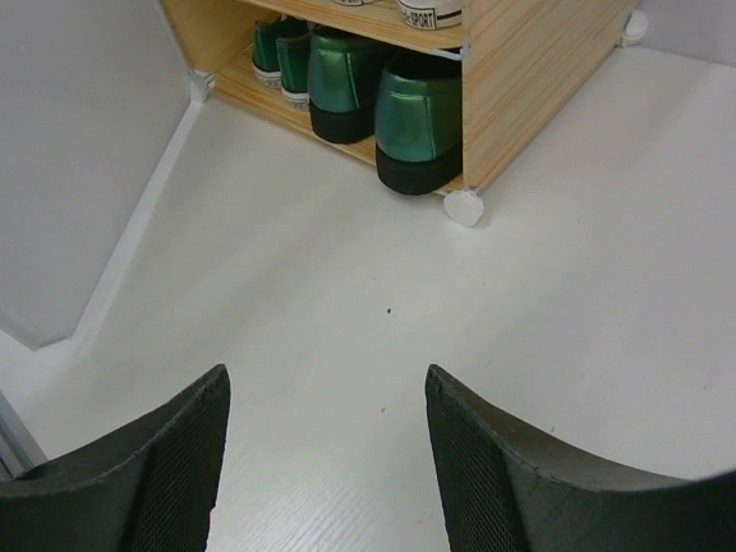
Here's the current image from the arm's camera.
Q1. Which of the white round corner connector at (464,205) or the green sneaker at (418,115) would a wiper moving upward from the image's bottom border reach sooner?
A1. the white round corner connector

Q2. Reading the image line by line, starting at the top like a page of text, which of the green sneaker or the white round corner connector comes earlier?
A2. the green sneaker

